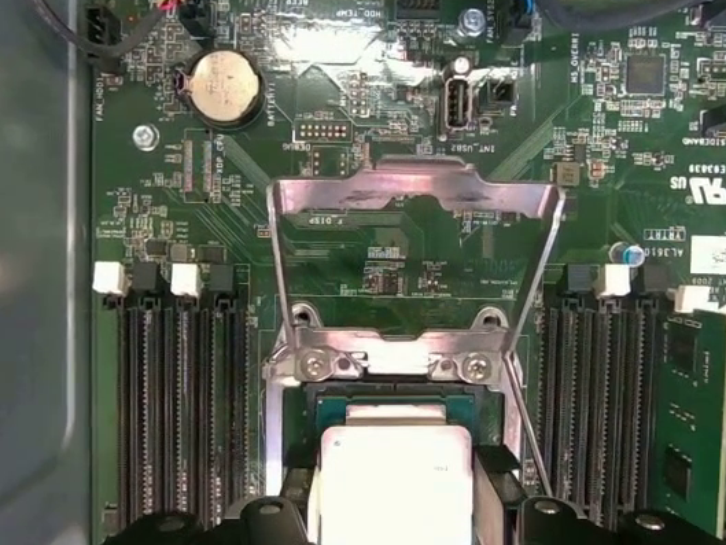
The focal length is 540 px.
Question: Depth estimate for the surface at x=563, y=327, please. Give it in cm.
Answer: approx. 15.9 centimeters

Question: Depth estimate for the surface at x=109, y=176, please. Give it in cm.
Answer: approx. 16.0 centimeters

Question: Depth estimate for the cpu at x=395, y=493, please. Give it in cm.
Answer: approx. 15.0 centimeters

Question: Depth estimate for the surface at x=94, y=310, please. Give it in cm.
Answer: approx. 16.1 centimeters

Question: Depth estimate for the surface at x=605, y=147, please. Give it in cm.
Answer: approx. 16.0 centimeters

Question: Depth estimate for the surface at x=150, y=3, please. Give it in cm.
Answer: approx. 15.7 centimeters

